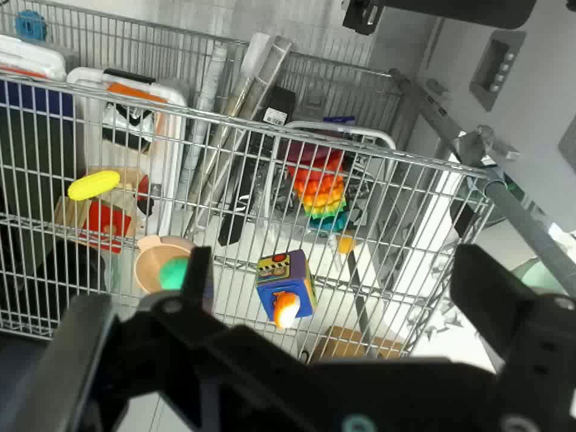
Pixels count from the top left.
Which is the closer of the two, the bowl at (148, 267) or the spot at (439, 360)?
Going with the spot at (439, 360).
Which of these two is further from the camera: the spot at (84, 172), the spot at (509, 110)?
That would be the spot at (84, 172).
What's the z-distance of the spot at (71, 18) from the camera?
It's roughly 112.2 centimeters from the lens.
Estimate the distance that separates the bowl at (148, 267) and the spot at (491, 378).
~70.3 centimeters
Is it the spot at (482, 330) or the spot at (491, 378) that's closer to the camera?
The spot at (491, 378), by the look of it.
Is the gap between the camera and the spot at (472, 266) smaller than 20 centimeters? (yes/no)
Yes.
